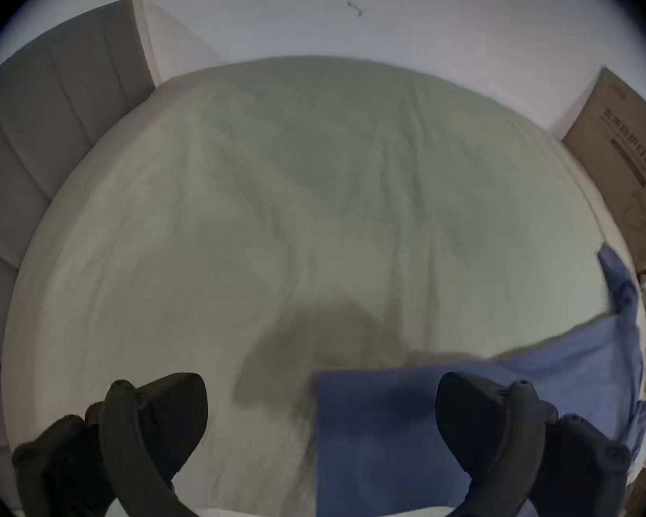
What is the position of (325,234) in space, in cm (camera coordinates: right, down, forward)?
(0.2, -1.7, 15.6)

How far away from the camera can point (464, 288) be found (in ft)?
0.46

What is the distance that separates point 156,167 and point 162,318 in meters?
0.18

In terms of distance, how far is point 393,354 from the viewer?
0.12 metres

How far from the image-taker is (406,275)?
143mm

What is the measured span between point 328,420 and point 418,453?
0.179 ft

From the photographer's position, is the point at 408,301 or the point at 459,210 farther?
the point at 459,210

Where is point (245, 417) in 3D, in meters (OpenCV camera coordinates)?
(-0.043, 0.086, 0.098)

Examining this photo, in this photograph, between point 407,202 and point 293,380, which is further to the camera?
point 407,202

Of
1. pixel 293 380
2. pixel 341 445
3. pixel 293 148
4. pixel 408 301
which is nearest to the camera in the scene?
pixel 341 445

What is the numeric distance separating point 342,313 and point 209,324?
0.08 meters

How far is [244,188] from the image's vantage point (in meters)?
0.18

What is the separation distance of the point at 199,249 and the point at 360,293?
0.382 ft

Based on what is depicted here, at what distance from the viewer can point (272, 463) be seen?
0.09 meters

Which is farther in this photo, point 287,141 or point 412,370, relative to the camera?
point 287,141

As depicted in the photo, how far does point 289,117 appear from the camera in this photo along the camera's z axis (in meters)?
0.24

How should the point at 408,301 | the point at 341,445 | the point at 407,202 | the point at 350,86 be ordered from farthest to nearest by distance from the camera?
the point at 350,86, the point at 407,202, the point at 408,301, the point at 341,445

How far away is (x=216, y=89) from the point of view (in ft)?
1.05

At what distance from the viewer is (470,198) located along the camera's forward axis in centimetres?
18.7

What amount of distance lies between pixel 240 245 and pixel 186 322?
0.210 ft

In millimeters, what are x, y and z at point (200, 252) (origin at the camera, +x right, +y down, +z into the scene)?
(-88, -5, 146)

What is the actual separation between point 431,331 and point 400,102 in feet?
1.12

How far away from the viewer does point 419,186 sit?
18.8 cm
